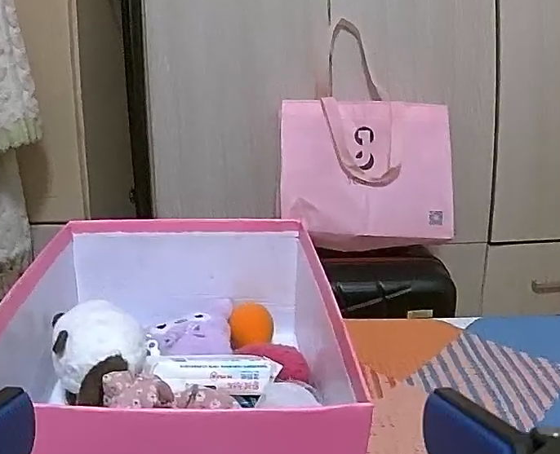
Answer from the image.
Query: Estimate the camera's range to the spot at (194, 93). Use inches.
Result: 44.4 in.
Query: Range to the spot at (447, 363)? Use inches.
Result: 19.8 in.
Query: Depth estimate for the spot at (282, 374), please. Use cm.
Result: 41.6 cm.
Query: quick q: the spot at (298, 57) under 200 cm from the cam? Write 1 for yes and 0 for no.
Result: 1
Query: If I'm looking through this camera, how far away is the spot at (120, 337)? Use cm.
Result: 40.0 cm.
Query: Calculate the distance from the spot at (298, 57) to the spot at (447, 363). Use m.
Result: 0.766 m.
